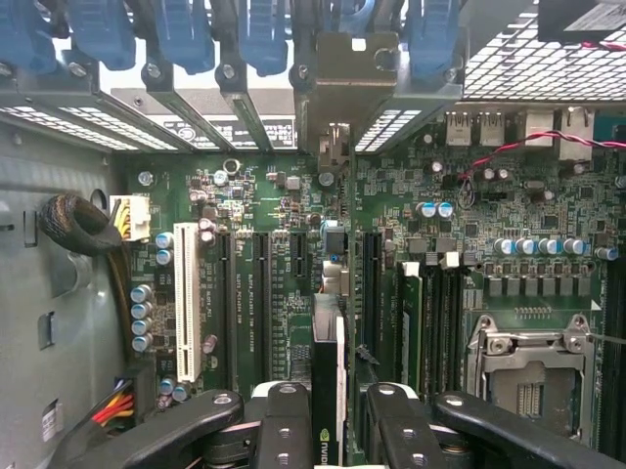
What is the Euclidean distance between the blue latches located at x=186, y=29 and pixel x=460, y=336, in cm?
Looks like 20.4 cm.
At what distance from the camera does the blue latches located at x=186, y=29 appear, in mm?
Somewhere near 90 mm.
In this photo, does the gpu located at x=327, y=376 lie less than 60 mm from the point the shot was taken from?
No.
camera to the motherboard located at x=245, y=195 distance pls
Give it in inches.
The motherboard located at x=245, y=195 sits about 8.5 in away.
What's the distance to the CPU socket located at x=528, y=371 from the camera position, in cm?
22.3 cm from the camera.
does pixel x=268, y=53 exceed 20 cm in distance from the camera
No.
